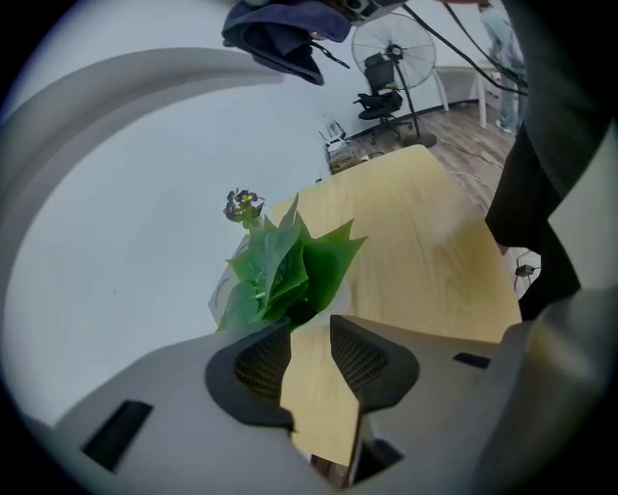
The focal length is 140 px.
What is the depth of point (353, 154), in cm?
137.4
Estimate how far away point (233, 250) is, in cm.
47.7
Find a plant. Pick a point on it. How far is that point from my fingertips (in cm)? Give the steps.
Where the fingertips would meet: at (320, 313), depth ≈ 11.0 cm
Plant: at (241, 210), depth ≈ 37.1 cm
Forward = object depth − fingertip depth = 37.1 − 11.0 = 26.1 cm
Right of the fingertips ≈ -19.4 cm
Down from the fingertips ≈ -15.3 cm
Straight-line distance = √(forward² + right² + down²) = √(26.1² + (-19.4)² + (-15.3)²) = 35.9 cm
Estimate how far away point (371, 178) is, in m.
0.333
